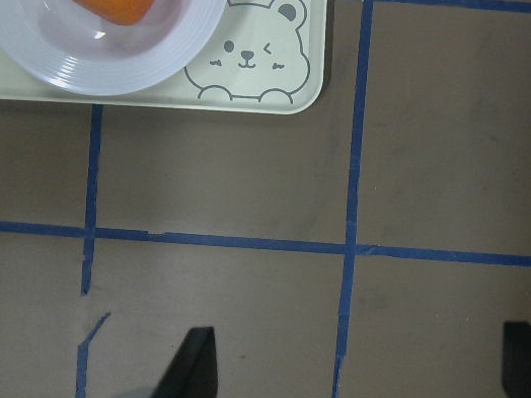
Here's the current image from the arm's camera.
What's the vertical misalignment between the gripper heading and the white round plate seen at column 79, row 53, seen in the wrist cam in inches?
Nudge it 5.1 inches up.

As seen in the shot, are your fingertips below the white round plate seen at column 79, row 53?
Yes.

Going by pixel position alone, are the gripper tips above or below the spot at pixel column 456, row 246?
In the photo, the gripper tips are below the spot at pixel column 456, row 246.

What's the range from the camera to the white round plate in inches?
17.0 inches, roughly.

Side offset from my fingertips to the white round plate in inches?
Roughly 9.2 inches left for the white round plate.

